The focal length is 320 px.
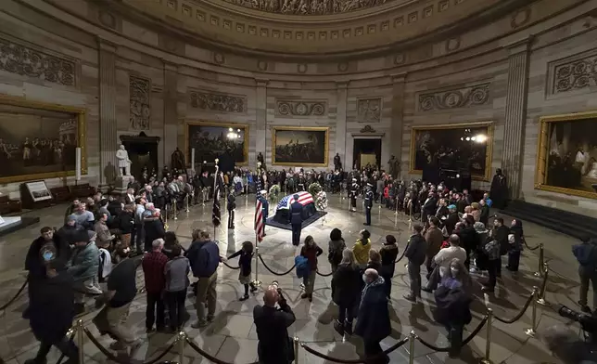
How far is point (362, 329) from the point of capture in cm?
457

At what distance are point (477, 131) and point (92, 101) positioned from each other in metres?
20.1

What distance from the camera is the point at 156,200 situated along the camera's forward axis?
12.9m

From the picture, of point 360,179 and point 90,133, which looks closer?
point 90,133

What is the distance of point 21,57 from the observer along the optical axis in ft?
41.1

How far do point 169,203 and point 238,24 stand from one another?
15990 mm

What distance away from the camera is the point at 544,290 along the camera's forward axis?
6.73 m

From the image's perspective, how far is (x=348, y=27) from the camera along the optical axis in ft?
78.9

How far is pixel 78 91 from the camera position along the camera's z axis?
15000mm

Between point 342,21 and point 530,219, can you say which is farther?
point 342,21

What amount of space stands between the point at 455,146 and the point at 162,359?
18.3 metres

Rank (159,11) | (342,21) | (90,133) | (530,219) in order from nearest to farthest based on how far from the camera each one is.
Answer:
(530,219) < (90,133) < (159,11) < (342,21)

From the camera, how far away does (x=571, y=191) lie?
41.0 ft

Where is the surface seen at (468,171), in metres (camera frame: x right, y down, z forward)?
(9.14, -0.57, 17.02)

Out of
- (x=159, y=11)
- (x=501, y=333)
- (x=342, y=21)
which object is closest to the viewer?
(x=501, y=333)

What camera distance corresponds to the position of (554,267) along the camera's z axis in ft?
28.3

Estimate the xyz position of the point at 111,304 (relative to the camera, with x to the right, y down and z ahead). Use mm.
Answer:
(-2711, 1769, 4598)

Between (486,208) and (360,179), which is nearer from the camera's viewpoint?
(486,208)

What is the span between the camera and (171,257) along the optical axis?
218 inches

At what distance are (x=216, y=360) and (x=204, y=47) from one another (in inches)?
871

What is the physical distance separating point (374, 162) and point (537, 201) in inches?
430

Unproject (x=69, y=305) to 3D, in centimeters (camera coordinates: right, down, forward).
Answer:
(-316, 171, 437)

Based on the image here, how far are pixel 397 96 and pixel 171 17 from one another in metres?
15.7
